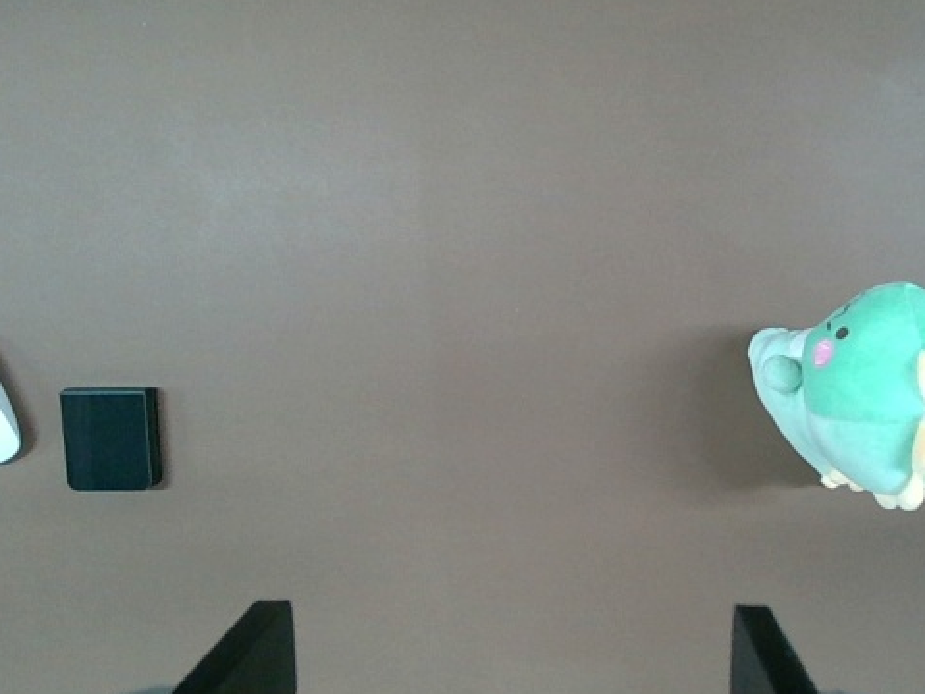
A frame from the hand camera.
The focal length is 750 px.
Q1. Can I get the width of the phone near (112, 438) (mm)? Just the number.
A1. 78

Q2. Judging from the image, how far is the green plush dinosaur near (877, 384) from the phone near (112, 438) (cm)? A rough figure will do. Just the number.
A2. 58

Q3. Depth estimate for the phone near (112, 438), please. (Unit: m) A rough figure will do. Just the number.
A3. 0.61

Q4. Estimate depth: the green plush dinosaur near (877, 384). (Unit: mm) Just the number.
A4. 416

